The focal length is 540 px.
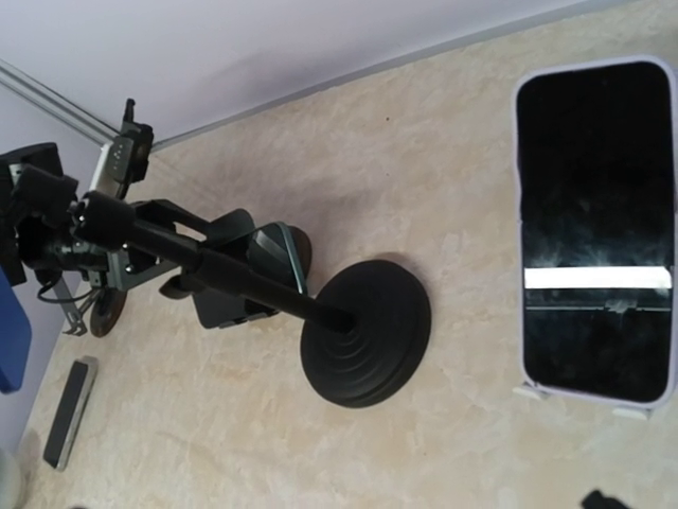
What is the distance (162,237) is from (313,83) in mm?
423

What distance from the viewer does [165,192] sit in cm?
77.6

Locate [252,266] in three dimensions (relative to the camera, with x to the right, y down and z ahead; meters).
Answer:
(-0.069, 0.010, 0.455)

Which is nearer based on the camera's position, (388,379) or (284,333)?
(388,379)

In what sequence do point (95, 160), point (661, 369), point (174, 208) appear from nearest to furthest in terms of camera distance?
point (661, 369)
point (174, 208)
point (95, 160)

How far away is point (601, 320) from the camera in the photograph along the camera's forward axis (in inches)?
8.73

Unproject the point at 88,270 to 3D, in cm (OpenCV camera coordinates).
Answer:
(-22.5, 1.5, 47.1)

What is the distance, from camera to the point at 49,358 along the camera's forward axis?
33.39 inches

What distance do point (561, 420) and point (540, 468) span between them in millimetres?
29

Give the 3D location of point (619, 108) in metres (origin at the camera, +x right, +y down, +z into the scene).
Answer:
(0.119, -0.061, 0.205)

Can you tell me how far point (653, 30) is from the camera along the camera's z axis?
340mm

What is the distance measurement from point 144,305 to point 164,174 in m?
0.237

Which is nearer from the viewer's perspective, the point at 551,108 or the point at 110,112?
the point at 551,108

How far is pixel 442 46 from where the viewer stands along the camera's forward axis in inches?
20.26

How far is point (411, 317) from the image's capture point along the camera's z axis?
362 millimetres

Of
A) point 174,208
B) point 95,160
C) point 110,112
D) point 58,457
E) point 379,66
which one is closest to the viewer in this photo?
point 174,208

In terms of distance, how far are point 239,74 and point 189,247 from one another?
44.3 cm

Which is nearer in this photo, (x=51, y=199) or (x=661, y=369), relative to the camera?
(x=661, y=369)

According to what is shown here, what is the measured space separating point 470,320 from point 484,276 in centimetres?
3.2

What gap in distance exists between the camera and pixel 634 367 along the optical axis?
0.214m

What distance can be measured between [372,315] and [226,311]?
15.8 centimetres

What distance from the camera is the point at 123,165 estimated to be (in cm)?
45.2

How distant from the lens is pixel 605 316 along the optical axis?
220 millimetres
